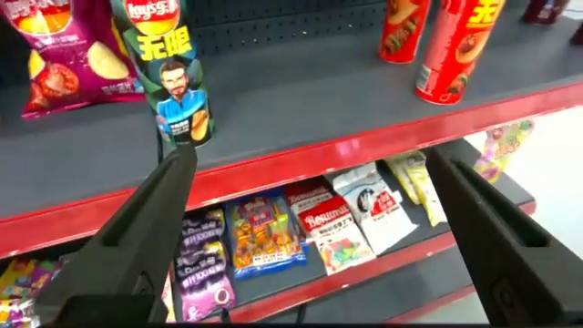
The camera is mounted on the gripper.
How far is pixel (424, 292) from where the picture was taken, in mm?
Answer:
1099 millimeters
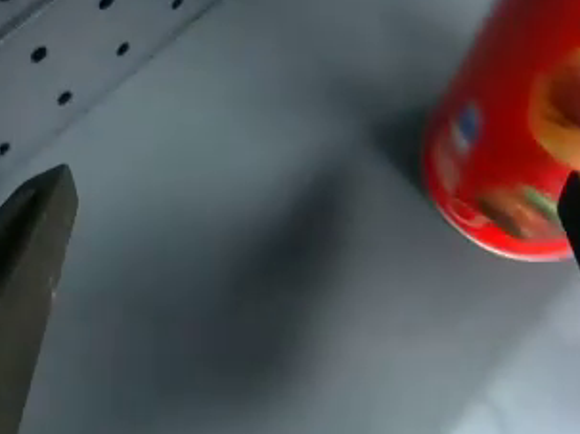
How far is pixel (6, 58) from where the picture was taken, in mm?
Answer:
172 millimeters
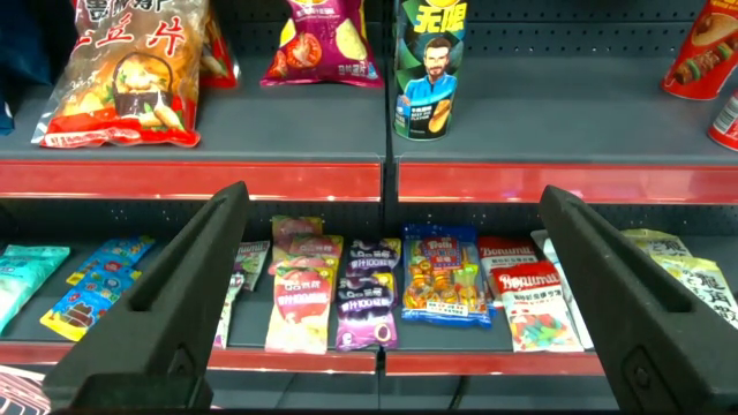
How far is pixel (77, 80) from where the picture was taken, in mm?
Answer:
433 millimeters
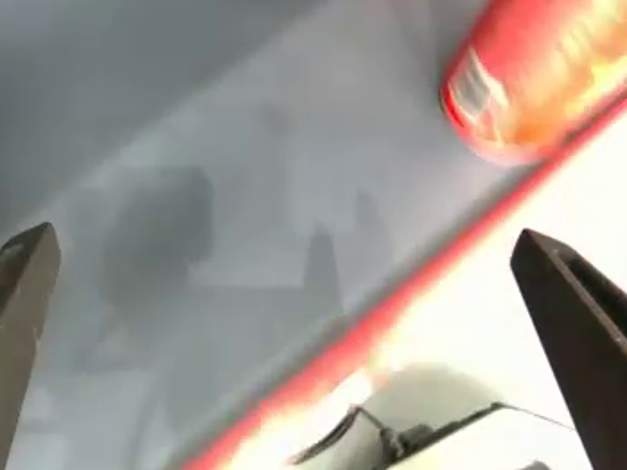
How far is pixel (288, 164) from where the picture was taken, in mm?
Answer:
309 millimeters
